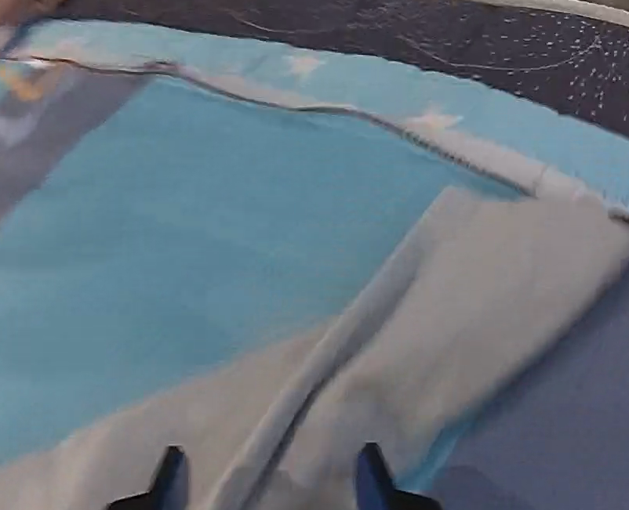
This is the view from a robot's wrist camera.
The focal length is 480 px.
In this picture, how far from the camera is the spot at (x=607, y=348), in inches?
Approximately 5.7in
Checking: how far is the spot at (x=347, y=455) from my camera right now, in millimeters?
Approximately 137mm
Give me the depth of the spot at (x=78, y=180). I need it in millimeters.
Approximately 239mm
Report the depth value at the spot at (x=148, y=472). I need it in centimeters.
Approximately 14.3cm
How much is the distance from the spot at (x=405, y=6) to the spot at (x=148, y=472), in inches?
Approximately 12.9in
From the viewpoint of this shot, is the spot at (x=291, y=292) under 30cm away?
Yes
